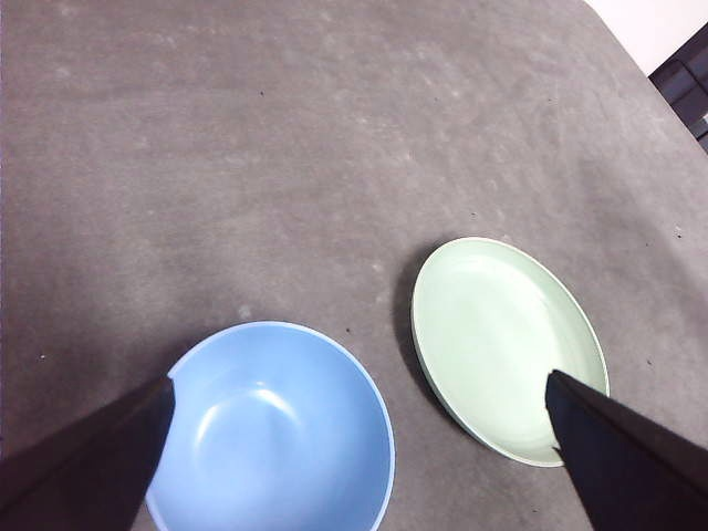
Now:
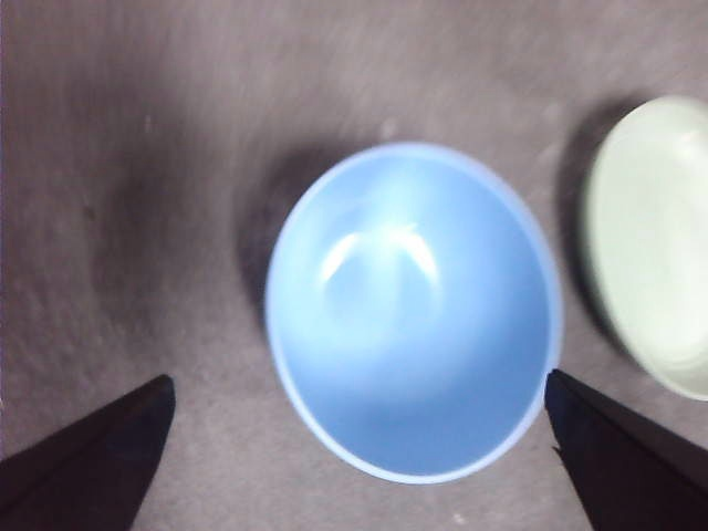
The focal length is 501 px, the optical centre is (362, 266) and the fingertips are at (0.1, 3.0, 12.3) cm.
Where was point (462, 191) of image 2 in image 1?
[306, 350]
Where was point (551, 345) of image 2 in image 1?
[391, 466]
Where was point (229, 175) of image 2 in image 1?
[114, 382]
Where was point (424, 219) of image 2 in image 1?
[279, 377]
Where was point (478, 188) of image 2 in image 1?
[318, 346]
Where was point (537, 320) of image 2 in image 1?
[378, 446]
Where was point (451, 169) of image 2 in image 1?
[294, 335]
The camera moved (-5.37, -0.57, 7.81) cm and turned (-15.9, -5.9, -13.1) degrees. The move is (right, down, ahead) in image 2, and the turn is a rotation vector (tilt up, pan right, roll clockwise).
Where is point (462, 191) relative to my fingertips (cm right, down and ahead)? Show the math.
Same point in image 1: (306, 350)
Lens distortion: small
Without the rotation = (306, 350) rotated by (15.9, 5.9, 13.1) degrees = (356, 202)
Disparity in x = 356 - 462 = -106 px
Pixels from centre = 356 - 362 = -6 px
Depth = (focal length * move right - pixels from centre * move ahead) / disparity = (501 * (-5.37) - (-6) * 7.81) / (-106) = (-2690.37 - (-46.86)) / (-106) = -2643.51 / (-106) = 24.9 cm
Right of the camera = (x - centre x) * depth / focal length = (462 - 362) * 24.9 / 501 = 5.0 cm
Down from the camera = (y - centre y) * depth / focal length = (191 - 266) * 24.9 / 501 = -3.7 cm
Offset = (right, down, depth) - fingertips = (5.0, -3.7, 24.9) - (0.1, 3.0, 12.3) = (4.9, -6.7, 12.6) cm
Between the fingers? no
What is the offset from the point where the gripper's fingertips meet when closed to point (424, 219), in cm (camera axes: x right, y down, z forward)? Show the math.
Same point in image 1: (279, 377)
Lens distortion: small
Without the rotation = (279, 377) rotated by (15.9, 5.9, 13.1) degrees = (326, 222)
Disparity in x = 326 - 424 = -98 px
Pixels from centre = 326 - 362 = -36 px
Depth = (focal length * move right - pixels from centre * move ahead) / disparity = (501 * (-5.37) - (-36) * 7.81) / (-98) = (-2690.37 - (-281.16)) / (-98) = -2409.21 / (-98) = 24.6 cm
Right of the camera = (x - centre x) * depth / focal length = (424 - 362) * 24.6 / 501 = 3.0 cm
Down from the camera = (y - centre y) * depth / focal length = (219 - 266) * 24.6 / 501 = -2.3 cm
Offset = (right, down, depth) - fingertips = (3.0, -2.3, 24.6) - (0.1, 3.0, 12.3) = (2.9, -5.3, 12.3) cm
Between the fingers? no
